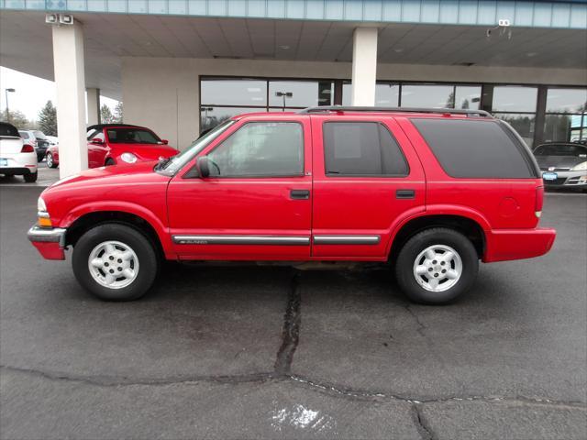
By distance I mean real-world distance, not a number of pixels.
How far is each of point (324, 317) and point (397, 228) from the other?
1055 mm

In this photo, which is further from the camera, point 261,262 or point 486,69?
point 486,69

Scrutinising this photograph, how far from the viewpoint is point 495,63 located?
16359mm

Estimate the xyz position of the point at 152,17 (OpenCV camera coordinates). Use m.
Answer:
(-3.34, -4.80, 11.16)

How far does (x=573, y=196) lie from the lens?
12641mm

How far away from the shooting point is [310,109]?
456 centimetres

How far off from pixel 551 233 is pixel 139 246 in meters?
3.84

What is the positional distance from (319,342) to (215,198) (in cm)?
158

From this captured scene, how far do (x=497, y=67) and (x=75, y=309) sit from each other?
17.0 m

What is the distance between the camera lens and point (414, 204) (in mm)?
4309

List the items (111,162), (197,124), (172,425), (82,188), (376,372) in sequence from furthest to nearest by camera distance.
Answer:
(197,124), (111,162), (82,188), (376,372), (172,425)

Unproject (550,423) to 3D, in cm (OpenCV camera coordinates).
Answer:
(146, 116, 267)

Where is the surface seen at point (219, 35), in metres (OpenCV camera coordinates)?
(-2.03, -5.07, 12.89)

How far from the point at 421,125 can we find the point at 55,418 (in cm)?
374

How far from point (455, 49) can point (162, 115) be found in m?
10.0

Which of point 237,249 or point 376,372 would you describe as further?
point 237,249

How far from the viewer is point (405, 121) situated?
14.7ft

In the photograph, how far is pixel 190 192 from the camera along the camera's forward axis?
424cm

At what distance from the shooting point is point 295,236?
4305 mm

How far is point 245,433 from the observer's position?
2.54 m

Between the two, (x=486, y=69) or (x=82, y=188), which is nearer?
(x=82, y=188)

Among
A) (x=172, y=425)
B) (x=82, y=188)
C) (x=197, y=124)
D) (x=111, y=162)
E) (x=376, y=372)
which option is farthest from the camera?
(x=197, y=124)

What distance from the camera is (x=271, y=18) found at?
10.8m
